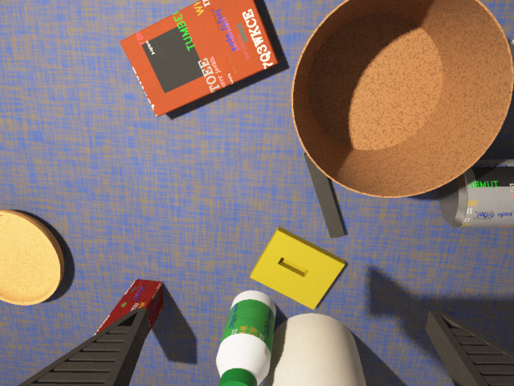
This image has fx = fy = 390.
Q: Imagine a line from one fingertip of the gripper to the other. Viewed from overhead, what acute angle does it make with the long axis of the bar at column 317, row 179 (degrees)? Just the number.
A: 70
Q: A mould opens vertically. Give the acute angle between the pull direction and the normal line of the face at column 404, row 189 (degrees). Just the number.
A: 89
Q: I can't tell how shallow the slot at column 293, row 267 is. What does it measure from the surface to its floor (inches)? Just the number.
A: 0.3
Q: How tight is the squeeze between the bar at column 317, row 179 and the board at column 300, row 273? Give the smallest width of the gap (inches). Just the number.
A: 0.6
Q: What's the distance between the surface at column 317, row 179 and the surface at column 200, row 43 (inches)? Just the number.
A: 5.7
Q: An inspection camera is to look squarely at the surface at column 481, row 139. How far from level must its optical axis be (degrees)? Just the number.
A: 1
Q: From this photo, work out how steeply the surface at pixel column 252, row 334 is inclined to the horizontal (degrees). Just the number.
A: 90
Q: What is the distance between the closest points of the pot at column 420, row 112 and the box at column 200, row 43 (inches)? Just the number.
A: 0.8
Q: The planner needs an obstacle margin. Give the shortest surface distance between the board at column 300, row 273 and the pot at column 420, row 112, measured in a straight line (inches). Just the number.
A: 3.6
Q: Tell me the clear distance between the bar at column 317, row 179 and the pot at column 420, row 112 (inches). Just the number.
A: 0.5
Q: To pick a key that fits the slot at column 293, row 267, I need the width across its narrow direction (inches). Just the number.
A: 0.3
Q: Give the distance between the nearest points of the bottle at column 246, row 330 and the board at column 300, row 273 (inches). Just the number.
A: 0.6
